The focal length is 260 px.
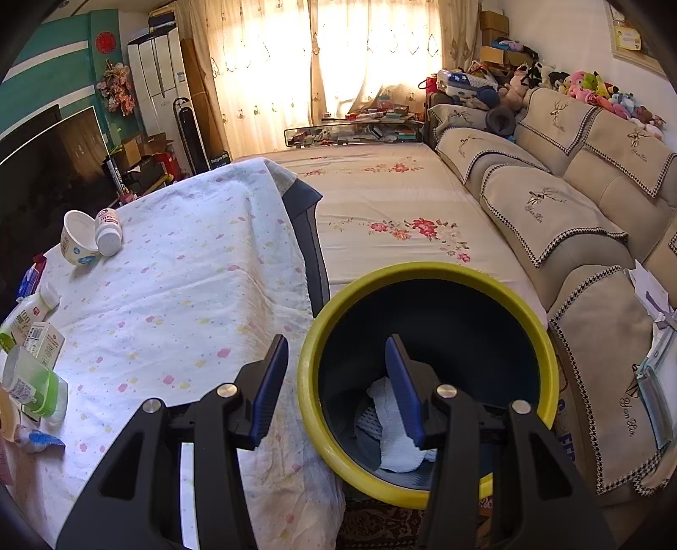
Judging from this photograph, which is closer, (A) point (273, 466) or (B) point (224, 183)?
(A) point (273, 466)

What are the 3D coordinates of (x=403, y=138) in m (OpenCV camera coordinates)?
(0.593, -1.224, 2.003)

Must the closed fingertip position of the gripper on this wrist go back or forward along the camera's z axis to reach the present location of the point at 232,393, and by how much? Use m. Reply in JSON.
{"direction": "back", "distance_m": 0.056}

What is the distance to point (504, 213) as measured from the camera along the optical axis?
2.983ft

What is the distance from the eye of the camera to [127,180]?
1.381 m

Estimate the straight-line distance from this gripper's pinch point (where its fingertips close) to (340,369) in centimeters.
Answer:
15.2

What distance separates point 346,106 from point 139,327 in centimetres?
270.2

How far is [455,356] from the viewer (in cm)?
29.7

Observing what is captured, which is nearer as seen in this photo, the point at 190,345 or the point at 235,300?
the point at 190,345

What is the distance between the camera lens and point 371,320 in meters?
0.273

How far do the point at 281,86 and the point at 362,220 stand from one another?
1920mm

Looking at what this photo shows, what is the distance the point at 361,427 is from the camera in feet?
1.157

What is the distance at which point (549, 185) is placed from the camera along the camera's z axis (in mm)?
771

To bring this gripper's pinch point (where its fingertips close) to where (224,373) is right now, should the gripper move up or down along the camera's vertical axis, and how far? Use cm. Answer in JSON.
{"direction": "down", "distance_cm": 2.6}

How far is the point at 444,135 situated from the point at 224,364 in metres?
1.919

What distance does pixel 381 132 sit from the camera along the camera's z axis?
202.6 cm

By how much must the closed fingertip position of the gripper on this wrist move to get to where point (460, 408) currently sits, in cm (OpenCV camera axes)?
(3.7, 0.3, -6.4)

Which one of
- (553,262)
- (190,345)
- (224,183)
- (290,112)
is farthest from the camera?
(290,112)

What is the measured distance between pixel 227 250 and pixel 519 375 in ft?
1.036

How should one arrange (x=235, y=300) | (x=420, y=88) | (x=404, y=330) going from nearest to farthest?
(x=235, y=300) → (x=404, y=330) → (x=420, y=88)

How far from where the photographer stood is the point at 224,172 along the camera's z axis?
13.49 inches

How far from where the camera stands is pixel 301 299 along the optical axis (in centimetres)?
29.7

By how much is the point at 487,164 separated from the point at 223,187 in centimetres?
126.9

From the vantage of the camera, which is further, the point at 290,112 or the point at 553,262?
the point at 290,112

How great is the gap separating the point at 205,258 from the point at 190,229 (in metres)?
0.080

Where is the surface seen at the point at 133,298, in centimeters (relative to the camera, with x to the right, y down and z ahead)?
(-20.4, 2.1, 20.3)

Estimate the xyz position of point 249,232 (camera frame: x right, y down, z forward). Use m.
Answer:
(-0.097, -0.051, 0.279)
